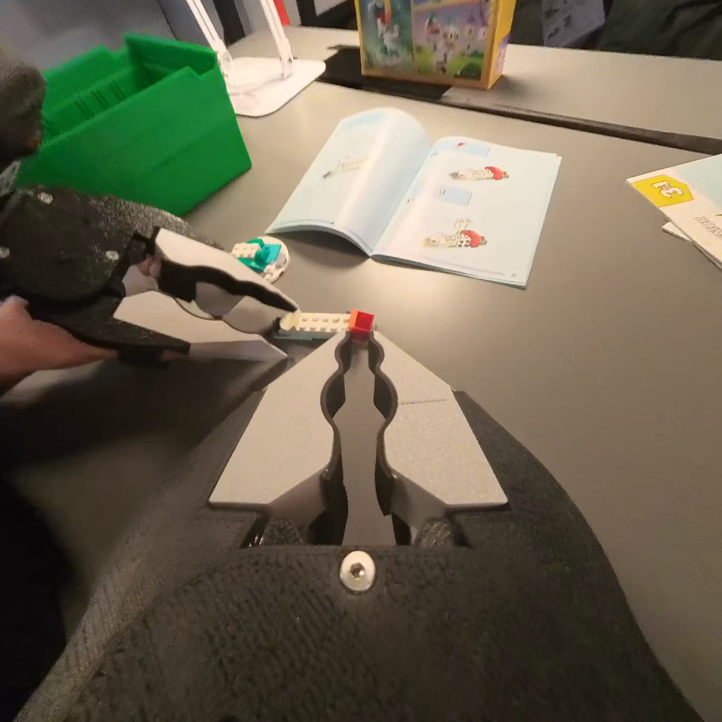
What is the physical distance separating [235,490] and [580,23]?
2508 millimetres

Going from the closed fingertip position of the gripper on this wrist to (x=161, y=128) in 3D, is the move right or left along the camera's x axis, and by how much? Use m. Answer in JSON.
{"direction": "left", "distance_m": 0.187}

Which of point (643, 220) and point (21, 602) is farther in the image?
point (643, 220)

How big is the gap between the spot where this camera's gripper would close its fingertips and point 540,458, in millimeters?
123

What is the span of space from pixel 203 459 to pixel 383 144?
32.9 cm

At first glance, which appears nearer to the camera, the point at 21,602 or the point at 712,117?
the point at 21,602

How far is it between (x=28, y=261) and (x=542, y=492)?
23.7 centimetres

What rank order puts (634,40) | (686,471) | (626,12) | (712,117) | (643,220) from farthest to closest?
1. (626,12)
2. (634,40)
3. (712,117)
4. (643,220)
5. (686,471)

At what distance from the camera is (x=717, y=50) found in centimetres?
160.4

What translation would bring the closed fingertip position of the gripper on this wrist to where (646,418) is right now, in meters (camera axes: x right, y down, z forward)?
(0.162, 0.046, 0.018)

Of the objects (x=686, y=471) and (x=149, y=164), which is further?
(x=149, y=164)

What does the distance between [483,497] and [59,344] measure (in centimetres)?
25.5

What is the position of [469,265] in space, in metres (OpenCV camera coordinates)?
(0.088, -0.077, 0.243)

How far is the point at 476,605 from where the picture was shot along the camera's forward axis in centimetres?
4.6

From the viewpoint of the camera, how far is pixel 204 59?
299mm

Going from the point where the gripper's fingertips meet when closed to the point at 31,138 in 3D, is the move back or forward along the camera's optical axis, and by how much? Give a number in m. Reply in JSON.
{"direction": "back", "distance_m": 0.029}

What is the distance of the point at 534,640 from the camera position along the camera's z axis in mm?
43

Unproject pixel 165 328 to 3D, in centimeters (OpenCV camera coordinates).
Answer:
(-11.5, -1.9, 17.8)

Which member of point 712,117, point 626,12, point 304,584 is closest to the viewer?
point 304,584

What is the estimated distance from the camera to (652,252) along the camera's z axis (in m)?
0.22

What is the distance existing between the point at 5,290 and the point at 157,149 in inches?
8.76

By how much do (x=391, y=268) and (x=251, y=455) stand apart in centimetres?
21.5

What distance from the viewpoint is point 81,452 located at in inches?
8.55

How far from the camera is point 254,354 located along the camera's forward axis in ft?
0.69

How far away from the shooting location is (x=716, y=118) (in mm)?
283

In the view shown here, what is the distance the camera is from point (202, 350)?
18.8 centimetres

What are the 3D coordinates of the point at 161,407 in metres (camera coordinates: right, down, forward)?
(-0.149, 0.034, 0.226)
